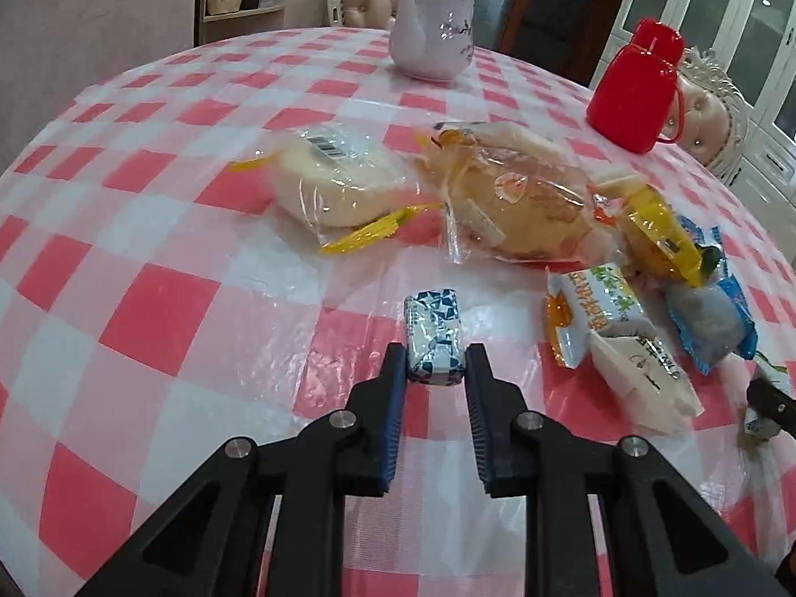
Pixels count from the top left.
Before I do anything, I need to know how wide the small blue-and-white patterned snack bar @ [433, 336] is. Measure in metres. Around 0.019 metres.
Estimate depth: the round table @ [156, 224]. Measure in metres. Around 0.159 metres.
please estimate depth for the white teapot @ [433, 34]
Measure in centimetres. Around 38.2 centimetres.
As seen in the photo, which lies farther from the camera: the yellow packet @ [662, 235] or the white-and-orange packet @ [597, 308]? The yellow packet.
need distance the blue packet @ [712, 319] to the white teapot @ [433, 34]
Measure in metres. Around 0.434 metres.
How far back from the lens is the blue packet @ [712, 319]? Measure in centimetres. Around 16.6 centimetres.
